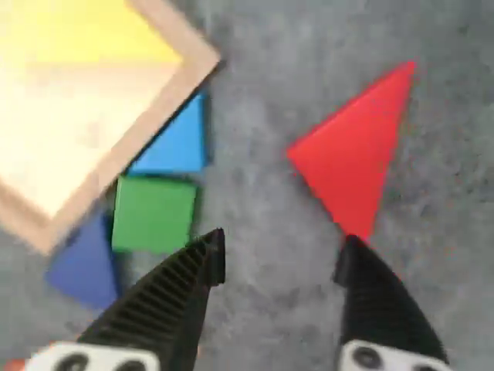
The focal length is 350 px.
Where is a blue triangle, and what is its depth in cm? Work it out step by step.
Position in the image: (175, 152)
Opposite edges: (163, 131), (202, 168)
Span in the image = sqrt((202 - 163)^2 + (168 - 131)^2) = 54 px
Actual span ≈ 2.4 cm
Depth = focal length * actual span / span in the image = 350 * 2.4 / 54 = 15.6 cm
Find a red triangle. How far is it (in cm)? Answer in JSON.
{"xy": [342, 158], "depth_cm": 16.6}
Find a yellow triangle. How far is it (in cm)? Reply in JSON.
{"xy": [45, 31], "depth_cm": 13.5}
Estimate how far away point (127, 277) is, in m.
0.182
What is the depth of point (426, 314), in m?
0.200
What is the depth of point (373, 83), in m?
0.160
